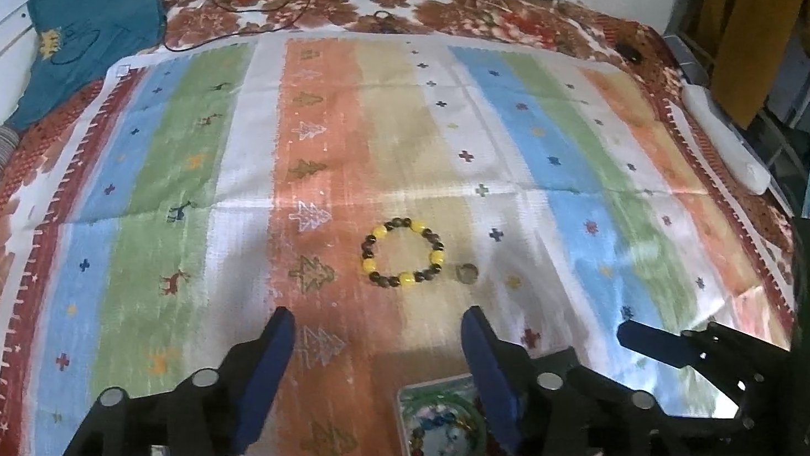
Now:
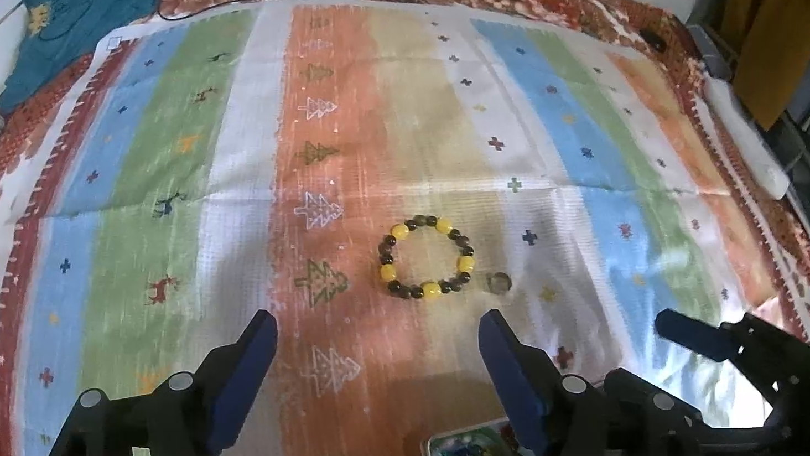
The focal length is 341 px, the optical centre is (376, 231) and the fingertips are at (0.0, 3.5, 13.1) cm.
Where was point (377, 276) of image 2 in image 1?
[359, 268]
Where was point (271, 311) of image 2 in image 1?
[269, 297]
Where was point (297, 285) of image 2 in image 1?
[292, 276]
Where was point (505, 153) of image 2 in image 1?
[475, 164]
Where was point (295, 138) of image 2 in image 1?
[290, 156]
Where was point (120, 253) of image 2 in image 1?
[137, 253]
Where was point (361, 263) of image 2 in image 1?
[346, 258]
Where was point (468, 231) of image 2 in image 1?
[440, 230]
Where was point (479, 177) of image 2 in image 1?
[450, 185]
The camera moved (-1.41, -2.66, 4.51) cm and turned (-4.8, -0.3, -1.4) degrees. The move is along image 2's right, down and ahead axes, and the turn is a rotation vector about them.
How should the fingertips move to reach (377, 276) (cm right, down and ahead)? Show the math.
Same point in image 1: (359, 268)
Lens distortion: small
With the camera's turn undone = (359, 268) rotated by (4.8, 0.3, 1.4) degrees = (360, 239)
Shift in y = 239 - 276 = -37 px
Pixels from centre = 239 - 231 = 8 px
Depth = (focal length · move down - pixels from centre · move ahead) / shift = (341 · (-2.66) - 8 · 4.51) / (-37) = (-907.06 - 36.08) / (-37) = -943.14 / (-37) = 25.5 cm
Right of the camera = (x - centre x) · depth / focal length = (377 - 376) · 25.5 / 341 = 0.1 cm
Down from the camera = (y - centre y) · depth / focal length = (276 - 231) · 25.5 / 341 = 3.4 cm
From the fingertips = (right, down, depth) - fingertips = (0.1, 3.4, 25.5) - (0.0, 3.5, 13.1) = (0.1, -0.1, 12.4) cm
Between the fingers? no
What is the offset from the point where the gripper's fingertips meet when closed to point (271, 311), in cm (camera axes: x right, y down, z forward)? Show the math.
Same point in image 1: (269, 297)
Lens distortion: small
With the camera's turn undone = (269, 297) rotated by (4.8, 0.3, 1.4) degrees = (271, 265)
Shift in y = 265 - 311 = -46 px
Pixels from centre = 265 - 231 = 34 px
Depth = (focal length · move down - pixels from centre · move ahead) / shift = (341 · (-2.66) - 34 · 4.51) / (-46) = (-907.06 - 153.34) / (-46) = -1060.4 / (-46) = 23.1 cm
Right of the camera ≈ -7.4 cm
Down from the camera ≈ 5.6 cm
From the fingertips = (right, down, depth) - fingertips = (-7.4, 5.6, 23.1) - (0.0, 3.5, 13.1) = (-7.4, 2.1, 10.0) cm
Between the fingers? no
